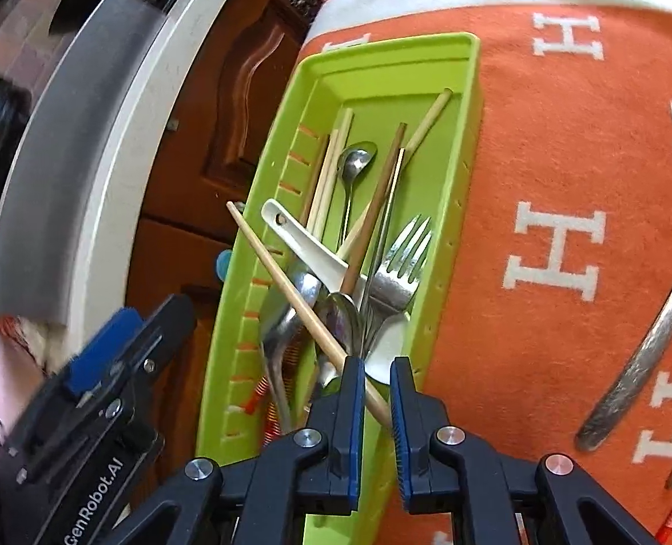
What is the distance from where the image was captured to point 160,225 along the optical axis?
30.5 centimetres

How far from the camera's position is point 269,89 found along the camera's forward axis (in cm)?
39.8

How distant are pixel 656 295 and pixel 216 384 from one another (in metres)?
0.244

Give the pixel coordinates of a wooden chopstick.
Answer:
(315, 325)

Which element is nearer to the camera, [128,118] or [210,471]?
[210,471]

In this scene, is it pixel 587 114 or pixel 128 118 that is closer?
pixel 587 114

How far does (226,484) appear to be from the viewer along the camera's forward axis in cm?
6.4

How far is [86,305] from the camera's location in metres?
0.228

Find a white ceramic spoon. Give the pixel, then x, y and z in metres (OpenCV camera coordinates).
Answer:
[302,240], at (-0.019, -0.018, 0.199)

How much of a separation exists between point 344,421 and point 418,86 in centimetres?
18.2

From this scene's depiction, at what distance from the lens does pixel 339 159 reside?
21.6 cm

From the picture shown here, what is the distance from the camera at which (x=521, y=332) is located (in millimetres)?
145

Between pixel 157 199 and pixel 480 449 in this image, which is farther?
pixel 157 199

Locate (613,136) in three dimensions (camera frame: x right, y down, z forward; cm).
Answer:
(13.9, -7.3, 12.9)

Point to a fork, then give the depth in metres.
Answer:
(405, 256), 0.174 metres

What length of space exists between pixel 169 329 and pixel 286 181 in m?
0.119

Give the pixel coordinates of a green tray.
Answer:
(386,48)

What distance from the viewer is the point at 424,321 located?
0.141 metres

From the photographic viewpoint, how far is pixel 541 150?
0.152 metres

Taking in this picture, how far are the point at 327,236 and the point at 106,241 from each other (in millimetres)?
183

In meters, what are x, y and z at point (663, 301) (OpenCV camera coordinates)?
(0.146, 0.012, 0.107)
